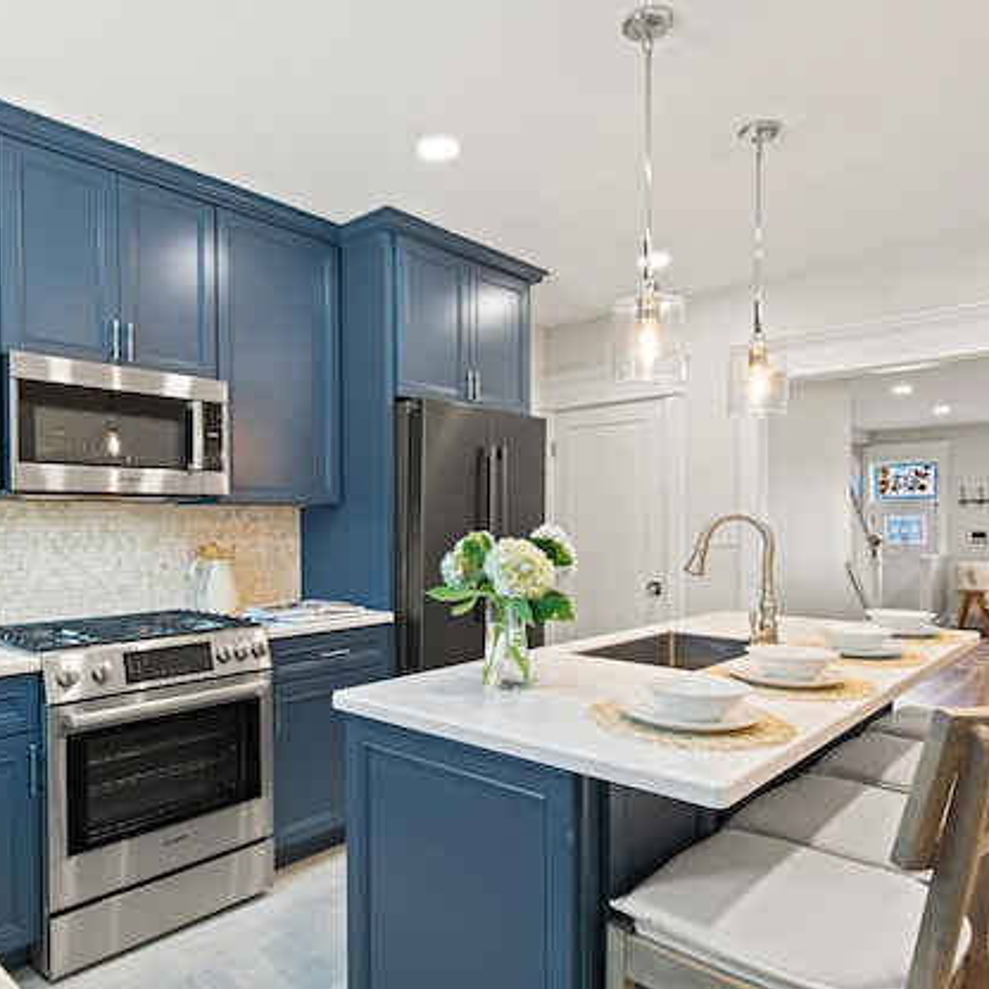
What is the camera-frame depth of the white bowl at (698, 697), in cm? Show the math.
Opposite edges: (647, 692), (748, 692)
Physical span parallel to the image plane ≈ 18.2 cm
Span in the image = 748 - 647 = 101 px
Focal length ≈ 800 px
Depth = focal length · physical span / span in the image = 800 · 18.2 / 101 = 144.2 cm
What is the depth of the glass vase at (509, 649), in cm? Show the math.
Opposite edges: (504, 598), (504, 687)
Physical span parallel to the image plane ≈ 20.0 cm
Span in the image = 687 - 598 = 89 px
Depth = focal length · physical span / span in the image = 800 · 20.0 / 89 = 179.8 cm
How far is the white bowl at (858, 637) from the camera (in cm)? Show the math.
Opposite edges: (825, 637), (892, 637)
Physical span parallel to the image plane ≈ 18.7 cm
Span in the image = 892 - 825 = 67 px
Depth = focal length · physical span / span in the image = 800 · 18.7 / 67 = 223.3 cm
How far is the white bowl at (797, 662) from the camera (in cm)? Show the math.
Opposite edges: (747, 650), (837, 659)
Physical span parallel to the image plane ≈ 20.6 cm
Span in the image = √((837 - 747)² + (659 - 650)²) = 90 px
Depth = focal length · physical span / span in the image = 800 · 20.6 / 90 = 183.1 cm
